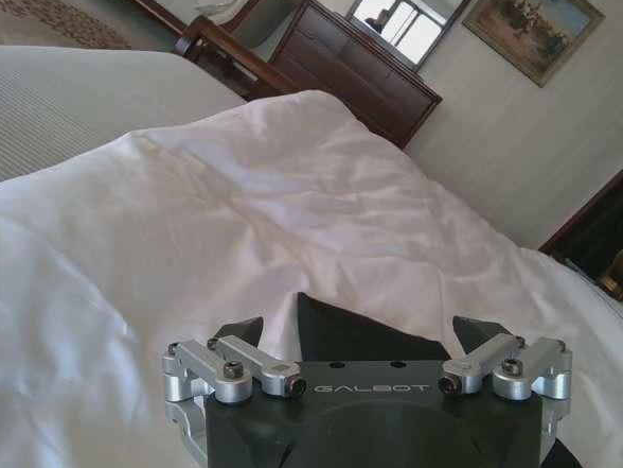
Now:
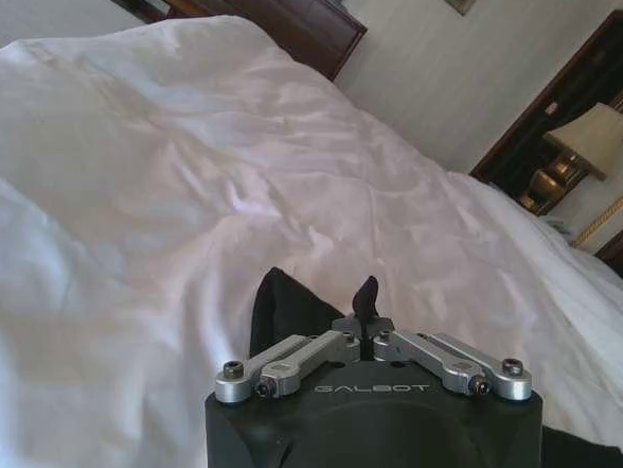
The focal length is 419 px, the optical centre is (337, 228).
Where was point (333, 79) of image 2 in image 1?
[404, 145]
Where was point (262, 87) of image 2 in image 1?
[338, 163]
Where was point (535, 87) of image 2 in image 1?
[619, 161]
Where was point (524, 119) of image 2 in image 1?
[607, 193]
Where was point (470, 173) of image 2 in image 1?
[543, 248]
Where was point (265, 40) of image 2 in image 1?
[344, 114]
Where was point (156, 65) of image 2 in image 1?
[243, 147]
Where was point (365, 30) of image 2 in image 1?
[439, 99]
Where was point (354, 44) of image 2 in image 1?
[428, 112]
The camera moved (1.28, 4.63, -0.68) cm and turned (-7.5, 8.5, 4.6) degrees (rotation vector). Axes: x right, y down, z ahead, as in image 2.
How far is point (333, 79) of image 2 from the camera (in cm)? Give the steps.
Same point in image 1: (404, 145)
Lens distortion: small
With the camera's turn undone = (404, 145) rotated by (7.5, -8.5, -4.6) degrees = (333, 85)
Parallax in y = 85 - 79 = 6 px, too small to triangulate
Depth by eye ≈ 298.3 cm
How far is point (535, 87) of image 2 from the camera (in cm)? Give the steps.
Same point in image 1: (619, 161)
Lens distortion: small
With the camera's turn undone = (619, 161) rotated by (7.5, -8.5, -4.6) degrees = (536, 92)
Parallax in y = 92 - 87 = 5 px, too small to triangulate
Depth by eye ≈ 354.2 cm
